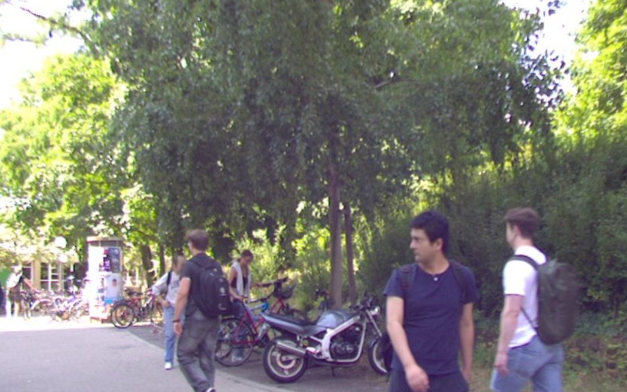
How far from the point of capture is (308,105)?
9.57m

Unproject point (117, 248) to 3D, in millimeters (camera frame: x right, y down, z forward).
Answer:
(-5811, 1548, 22945)

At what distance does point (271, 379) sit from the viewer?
9359mm

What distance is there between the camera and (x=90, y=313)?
2447 centimetres

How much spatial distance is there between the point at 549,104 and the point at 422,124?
2913 mm

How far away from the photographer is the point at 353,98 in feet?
33.1

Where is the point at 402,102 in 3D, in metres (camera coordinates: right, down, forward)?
(1.23, -1.22, 10.57)

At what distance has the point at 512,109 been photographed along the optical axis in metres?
9.76

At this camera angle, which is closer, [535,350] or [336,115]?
[535,350]

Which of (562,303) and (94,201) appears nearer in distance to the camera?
(562,303)

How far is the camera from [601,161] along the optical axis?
969 cm

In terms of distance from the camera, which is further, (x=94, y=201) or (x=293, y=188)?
(x=94, y=201)

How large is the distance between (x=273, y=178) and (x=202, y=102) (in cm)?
158

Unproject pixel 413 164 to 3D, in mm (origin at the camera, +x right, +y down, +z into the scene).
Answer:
(1351, -405, 10381)

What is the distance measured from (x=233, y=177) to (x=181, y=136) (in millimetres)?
960

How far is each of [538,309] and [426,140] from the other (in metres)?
5.30

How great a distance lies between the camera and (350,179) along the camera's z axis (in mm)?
11694

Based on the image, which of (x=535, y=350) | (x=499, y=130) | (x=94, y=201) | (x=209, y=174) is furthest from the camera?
(x=94, y=201)

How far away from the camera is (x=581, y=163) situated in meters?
11.4

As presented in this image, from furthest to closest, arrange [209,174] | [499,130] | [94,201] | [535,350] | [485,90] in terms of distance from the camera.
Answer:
1. [94,201]
2. [209,174]
3. [485,90]
4. [499,130]
5. [535,350]

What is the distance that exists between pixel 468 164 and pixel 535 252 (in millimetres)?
7817

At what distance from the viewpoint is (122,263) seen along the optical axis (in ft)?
76.0

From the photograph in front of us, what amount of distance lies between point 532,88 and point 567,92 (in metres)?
0.49
